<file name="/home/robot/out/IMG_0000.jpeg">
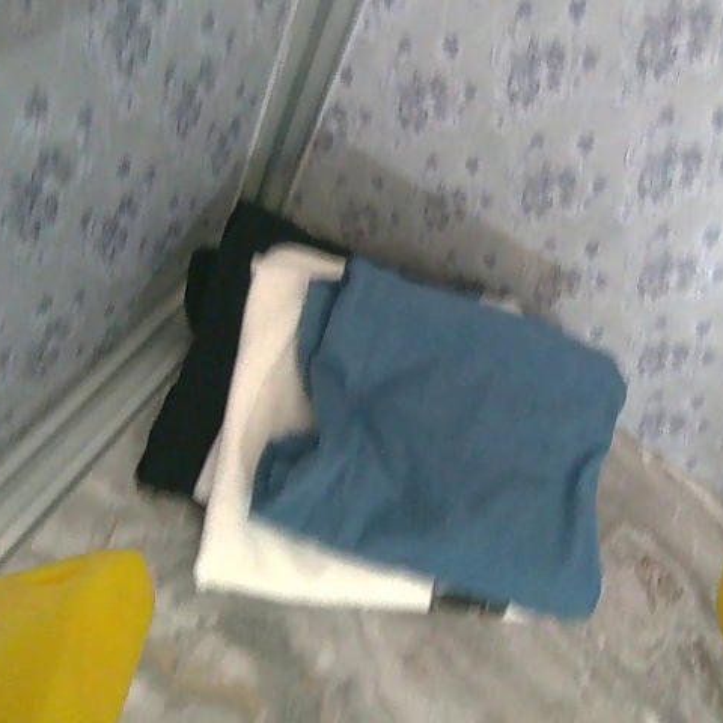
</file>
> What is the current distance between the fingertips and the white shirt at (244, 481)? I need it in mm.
Approx. 262mm.
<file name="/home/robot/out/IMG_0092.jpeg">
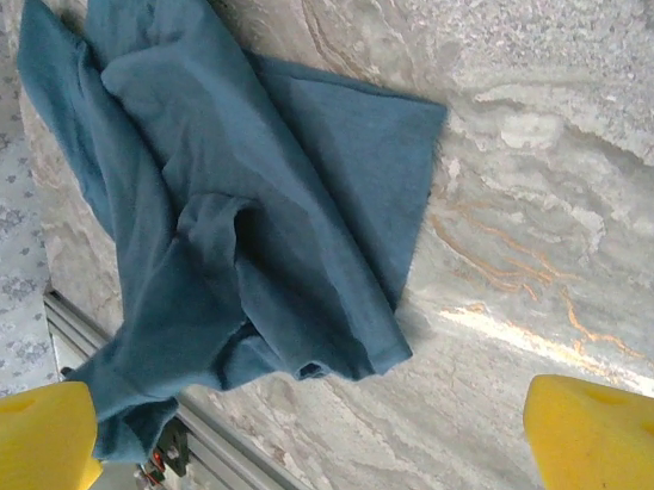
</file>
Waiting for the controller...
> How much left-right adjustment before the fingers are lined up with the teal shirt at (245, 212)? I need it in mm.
41mm to the left.
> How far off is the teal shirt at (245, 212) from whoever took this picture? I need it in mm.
Approx. 318mm.
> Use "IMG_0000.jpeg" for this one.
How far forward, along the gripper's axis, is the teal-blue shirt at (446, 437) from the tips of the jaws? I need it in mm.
Approx. 244mm.
